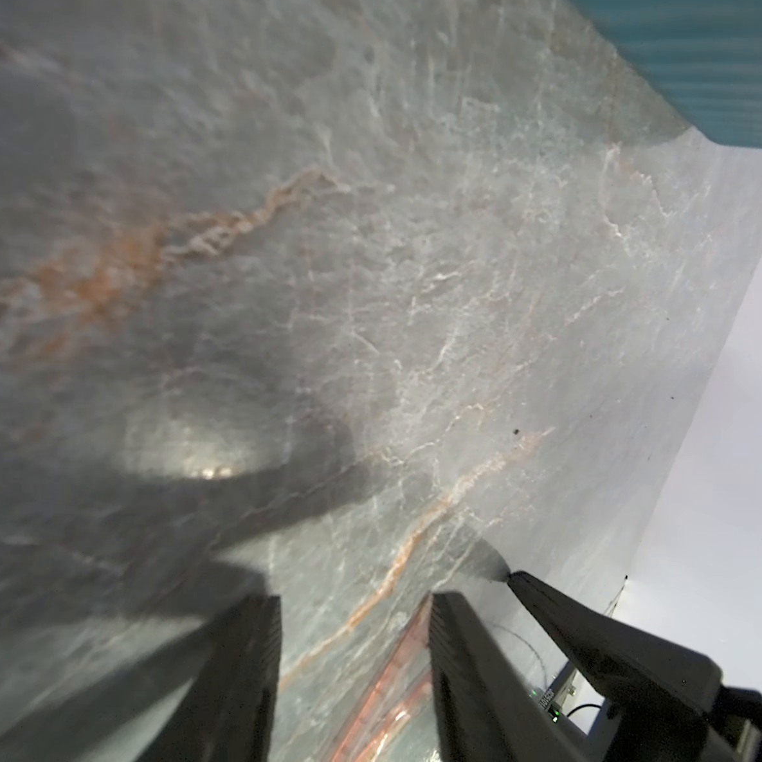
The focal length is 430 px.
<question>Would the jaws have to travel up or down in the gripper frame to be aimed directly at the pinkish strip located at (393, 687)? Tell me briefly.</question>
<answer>You'd move down.</answer>
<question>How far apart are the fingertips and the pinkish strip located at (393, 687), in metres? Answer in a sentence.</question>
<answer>Distance from the claw tips to the pinkish strip located at (393, 687) is estimated at 0.089 m.</answer>
